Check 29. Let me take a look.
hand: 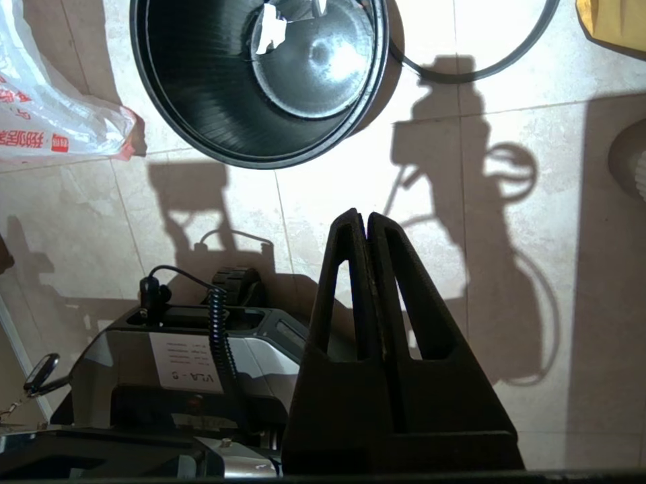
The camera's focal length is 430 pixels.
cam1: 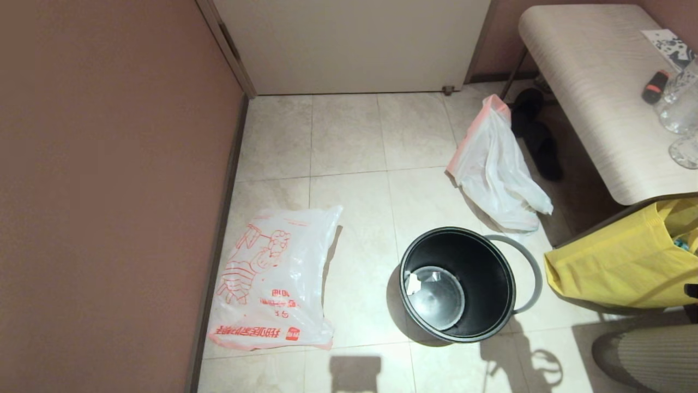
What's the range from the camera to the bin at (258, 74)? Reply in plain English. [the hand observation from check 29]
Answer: The bin at (258, 74) sits about 67.6 cm away.
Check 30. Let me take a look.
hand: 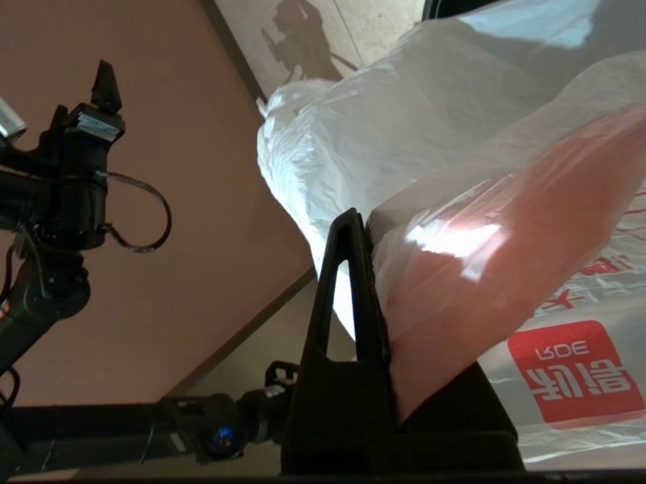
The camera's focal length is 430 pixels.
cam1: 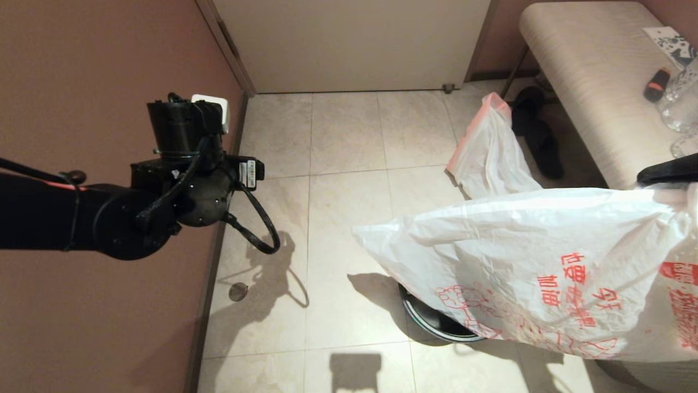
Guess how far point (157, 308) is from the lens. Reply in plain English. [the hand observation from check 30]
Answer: 84.9 cm, roughly.
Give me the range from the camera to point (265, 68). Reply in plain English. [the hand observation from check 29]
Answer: I'd say 67.8 cm.
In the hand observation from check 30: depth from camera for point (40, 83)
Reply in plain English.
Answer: Approximately 76.2 cm.
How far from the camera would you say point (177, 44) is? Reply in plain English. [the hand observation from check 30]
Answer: Around 94.0 cm.
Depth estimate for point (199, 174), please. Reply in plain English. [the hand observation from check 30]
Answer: Maybe 94.0 cm.
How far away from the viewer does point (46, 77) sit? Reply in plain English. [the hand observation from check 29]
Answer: The camera is 59.0 cm from point (46, 77).
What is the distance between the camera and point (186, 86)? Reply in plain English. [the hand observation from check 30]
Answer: 94.1 cm.
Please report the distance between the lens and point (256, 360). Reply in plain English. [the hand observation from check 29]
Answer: About 58.5 cm.
